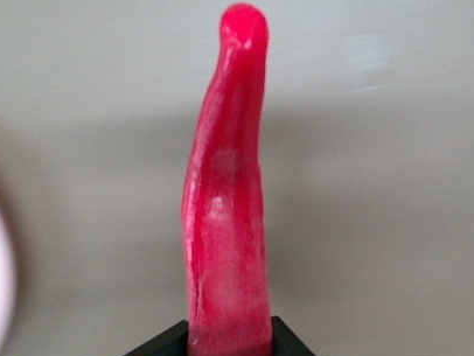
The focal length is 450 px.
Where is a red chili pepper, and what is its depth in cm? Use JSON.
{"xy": [223, 201], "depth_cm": 12.2}
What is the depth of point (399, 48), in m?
0.237
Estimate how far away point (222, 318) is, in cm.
12.5
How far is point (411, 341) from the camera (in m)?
0.278
